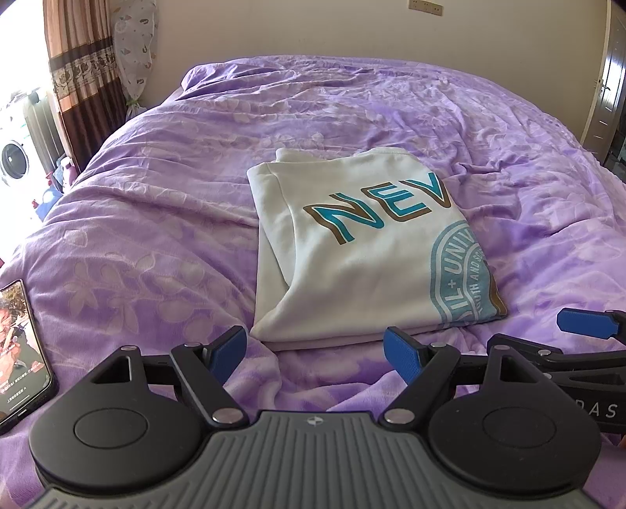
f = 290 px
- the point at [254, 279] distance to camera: 27.3 centimeters
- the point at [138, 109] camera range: 154.6 centimeters
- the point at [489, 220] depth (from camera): 34.8 centimeters
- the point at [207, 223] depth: 31.0 centimeters
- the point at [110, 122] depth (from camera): 132.8 centimeters
